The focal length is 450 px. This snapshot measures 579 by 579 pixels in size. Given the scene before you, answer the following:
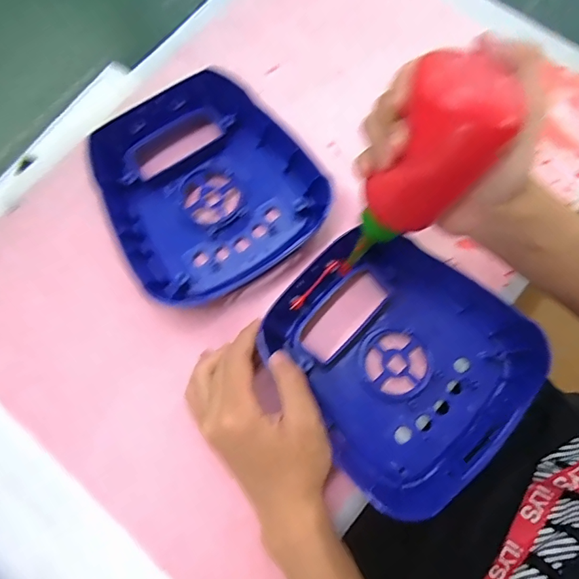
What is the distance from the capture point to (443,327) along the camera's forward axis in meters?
0.352

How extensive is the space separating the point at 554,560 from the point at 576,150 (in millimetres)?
346

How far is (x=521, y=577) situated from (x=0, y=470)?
0.422 m

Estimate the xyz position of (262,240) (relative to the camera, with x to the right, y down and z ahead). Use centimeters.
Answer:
(-2.3, -4.1, 37.4)

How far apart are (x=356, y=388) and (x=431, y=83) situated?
0.709ft

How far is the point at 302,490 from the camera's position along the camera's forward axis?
0.276 meters

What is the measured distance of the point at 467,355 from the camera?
347 millimetres

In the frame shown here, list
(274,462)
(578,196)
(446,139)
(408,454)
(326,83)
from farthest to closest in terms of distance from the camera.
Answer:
(326,83) > (578,196) > (408,454) > (274,462) > (446,139)

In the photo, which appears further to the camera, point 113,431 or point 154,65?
point 154,65

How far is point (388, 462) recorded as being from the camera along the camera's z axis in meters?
0.326

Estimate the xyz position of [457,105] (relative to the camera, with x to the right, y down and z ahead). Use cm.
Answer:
(8.2, -9.0, 21.8)

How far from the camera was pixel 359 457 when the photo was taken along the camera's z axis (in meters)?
0.329

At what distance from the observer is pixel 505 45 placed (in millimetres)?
240

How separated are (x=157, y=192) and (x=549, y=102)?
1.174 ft

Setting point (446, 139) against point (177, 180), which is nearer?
point (446, 139)

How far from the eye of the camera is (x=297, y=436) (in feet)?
0.908

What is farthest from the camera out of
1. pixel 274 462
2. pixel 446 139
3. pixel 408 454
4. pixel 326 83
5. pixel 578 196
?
pixel 326 83

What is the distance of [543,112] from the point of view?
0.399 meters

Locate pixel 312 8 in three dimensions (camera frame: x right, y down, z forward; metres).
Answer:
(0.022, -0.276, 0.437)

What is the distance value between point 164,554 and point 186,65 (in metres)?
0.422

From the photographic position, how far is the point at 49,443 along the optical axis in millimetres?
338

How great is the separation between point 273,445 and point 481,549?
0.366m

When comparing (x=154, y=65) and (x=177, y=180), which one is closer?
(x=177, y=180)
